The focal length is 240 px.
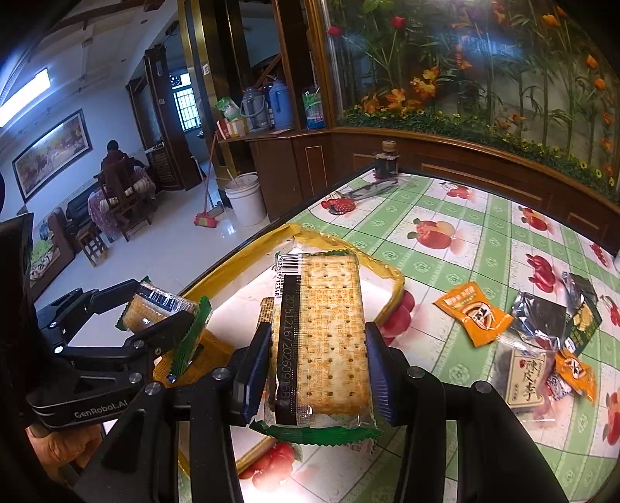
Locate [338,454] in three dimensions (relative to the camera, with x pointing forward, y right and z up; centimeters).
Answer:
(15.3, 1.8, -15.7)

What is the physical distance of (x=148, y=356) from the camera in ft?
0.322

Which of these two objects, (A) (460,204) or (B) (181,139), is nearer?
(A) (460,204)

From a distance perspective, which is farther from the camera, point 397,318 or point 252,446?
point 397,318

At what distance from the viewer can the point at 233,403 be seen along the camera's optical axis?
0.064 metres

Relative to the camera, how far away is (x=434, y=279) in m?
0.281

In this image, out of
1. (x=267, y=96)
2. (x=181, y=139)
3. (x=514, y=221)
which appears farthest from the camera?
(x=181, y=139)

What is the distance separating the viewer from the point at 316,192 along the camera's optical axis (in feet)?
4.995

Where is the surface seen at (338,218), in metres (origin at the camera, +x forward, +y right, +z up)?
(0.418, 0.040, 0.085)

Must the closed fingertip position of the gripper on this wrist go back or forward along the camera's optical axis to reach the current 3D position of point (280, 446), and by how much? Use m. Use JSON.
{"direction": "forward", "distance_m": 0.034}

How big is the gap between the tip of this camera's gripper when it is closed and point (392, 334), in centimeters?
13.7

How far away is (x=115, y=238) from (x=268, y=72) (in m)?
2.861

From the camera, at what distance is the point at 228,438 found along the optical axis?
0.162 feet

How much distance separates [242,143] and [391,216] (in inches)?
71.40

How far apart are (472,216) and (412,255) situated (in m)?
0.186

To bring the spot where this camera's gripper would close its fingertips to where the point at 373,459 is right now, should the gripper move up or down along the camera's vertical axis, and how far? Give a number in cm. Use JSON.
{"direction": "down", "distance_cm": 12.2}

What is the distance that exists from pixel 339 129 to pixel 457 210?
1067mm

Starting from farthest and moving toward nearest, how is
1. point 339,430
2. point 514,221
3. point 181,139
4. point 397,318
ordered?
1. point 181,139
2. point 514,221
3. point 397,318
4. point 339,430

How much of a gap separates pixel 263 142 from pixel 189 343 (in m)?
1.557

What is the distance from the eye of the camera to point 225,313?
285 mm

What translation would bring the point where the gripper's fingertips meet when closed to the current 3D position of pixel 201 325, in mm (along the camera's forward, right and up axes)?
(20, -81, -4)

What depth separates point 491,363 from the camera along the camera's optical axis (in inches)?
7.16

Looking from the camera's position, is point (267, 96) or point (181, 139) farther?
point (181, 139)

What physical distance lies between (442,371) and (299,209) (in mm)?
363

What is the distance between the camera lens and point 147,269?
175.0 centimetres

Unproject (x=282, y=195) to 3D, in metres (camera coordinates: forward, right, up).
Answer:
(1.630, -0.237, 0.504)

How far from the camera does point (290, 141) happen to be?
1278 mm
